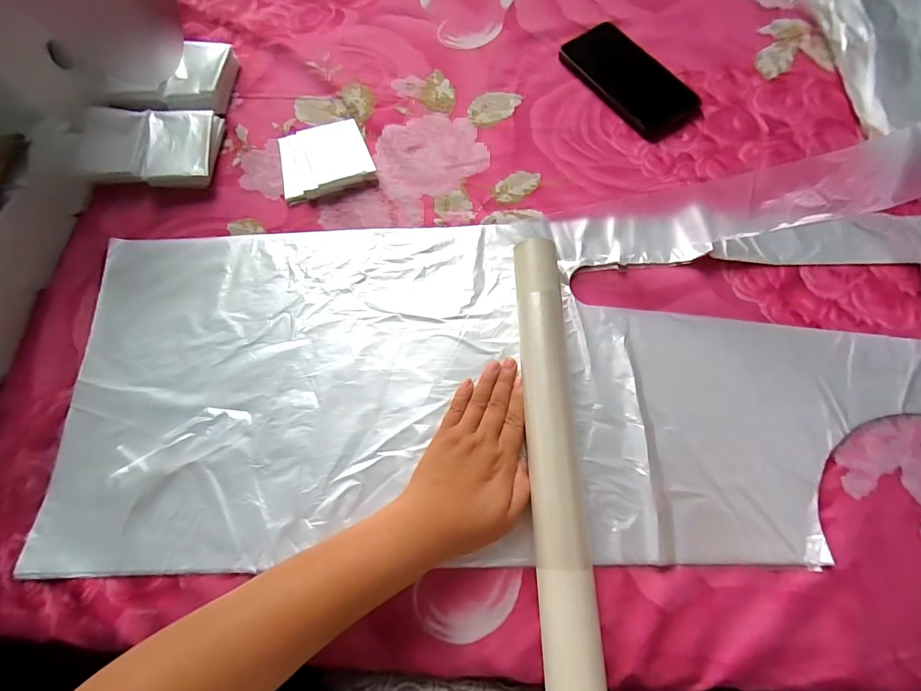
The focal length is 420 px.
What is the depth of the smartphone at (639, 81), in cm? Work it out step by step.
Edge pixels: (580, 34), (683, 126)
Physical span across the view ≈ 15.7 cm
Span in pixels = √((683 - 580)² + (126 - 34)²) = 138 px
Distance = focal length × physical span / span in pixels = 420 × 15.7 / 138 = 47.8 cm
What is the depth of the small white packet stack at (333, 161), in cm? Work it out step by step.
Edge pixels: (281, 172), (368, 148)
Physical span across the view ≈ 9.8 cm
Span in pixels = √((368 - 281)² + (172 - 148)²) = 90 px
Distance = focal length × physical span / span in pixels = 420 × 9.8 / 90 = 45.7 cm
